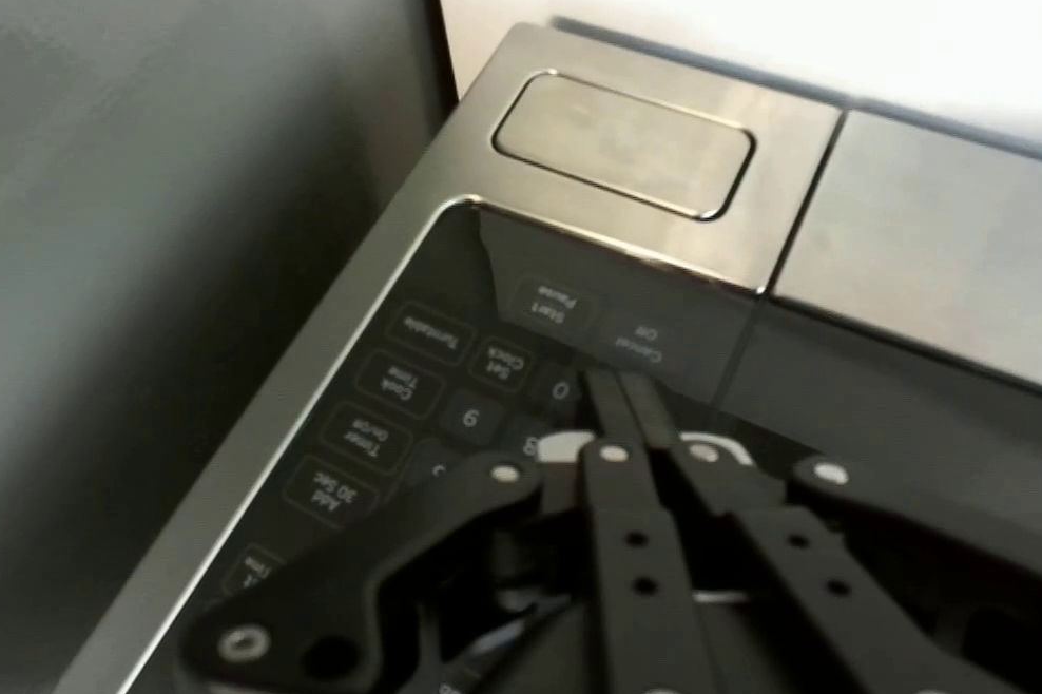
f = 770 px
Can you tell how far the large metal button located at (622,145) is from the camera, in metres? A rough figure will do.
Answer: roughly 0.20 m
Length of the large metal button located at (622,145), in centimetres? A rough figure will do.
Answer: roughly 6 cm
